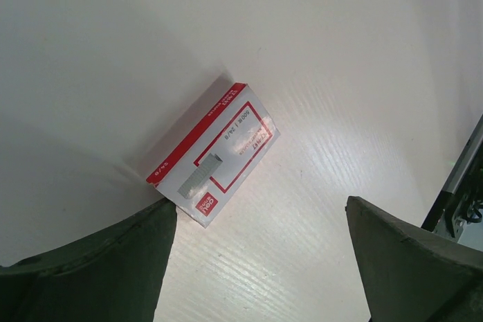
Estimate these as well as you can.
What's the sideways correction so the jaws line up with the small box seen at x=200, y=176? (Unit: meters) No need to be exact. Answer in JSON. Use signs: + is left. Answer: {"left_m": 0.03}
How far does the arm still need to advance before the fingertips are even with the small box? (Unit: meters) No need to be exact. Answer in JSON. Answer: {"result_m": 0.01}
